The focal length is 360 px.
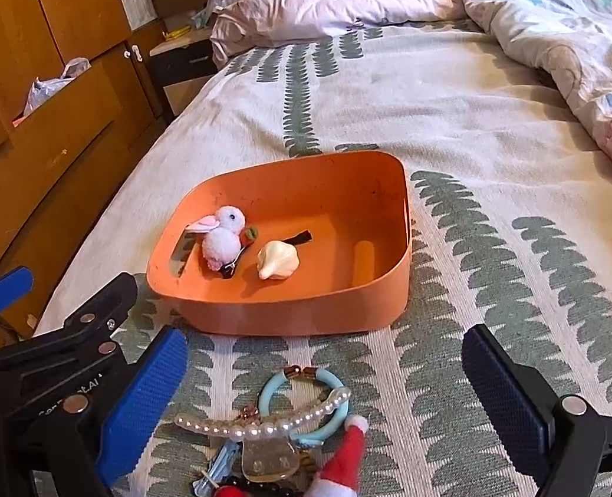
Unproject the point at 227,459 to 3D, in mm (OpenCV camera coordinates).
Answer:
(-54, 142, 213)

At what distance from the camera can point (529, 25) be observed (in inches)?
20.23

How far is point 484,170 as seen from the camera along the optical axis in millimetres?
351

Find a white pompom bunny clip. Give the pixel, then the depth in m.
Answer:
(227, 237), 0.324 m

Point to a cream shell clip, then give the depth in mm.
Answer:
(277, 259), 294 mm

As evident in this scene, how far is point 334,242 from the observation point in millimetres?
326

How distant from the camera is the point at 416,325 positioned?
9.50 inches

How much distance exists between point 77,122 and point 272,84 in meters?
0.72

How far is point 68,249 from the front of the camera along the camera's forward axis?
979mm

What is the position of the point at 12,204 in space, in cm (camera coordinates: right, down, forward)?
(-76.4, -9.9, 71.3)

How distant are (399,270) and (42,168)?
1.03 m

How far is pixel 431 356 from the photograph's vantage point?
222 mm

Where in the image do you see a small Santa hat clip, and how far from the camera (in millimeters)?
(345, 464), 177 millimeters

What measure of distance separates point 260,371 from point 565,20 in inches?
37.54

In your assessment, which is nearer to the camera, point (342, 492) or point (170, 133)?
point (342, 492)

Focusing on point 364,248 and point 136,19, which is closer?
point 364,248

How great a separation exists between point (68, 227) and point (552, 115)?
1234 millimetres

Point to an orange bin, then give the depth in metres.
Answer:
(388,276), 0.205 metres

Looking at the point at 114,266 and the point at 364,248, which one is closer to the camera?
the point at 364,248

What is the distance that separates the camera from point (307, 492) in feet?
0.55

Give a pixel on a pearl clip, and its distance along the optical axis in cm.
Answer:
(264, 425), 19.2 cm

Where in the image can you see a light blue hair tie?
(323,431)

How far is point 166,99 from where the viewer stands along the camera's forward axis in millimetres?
1589
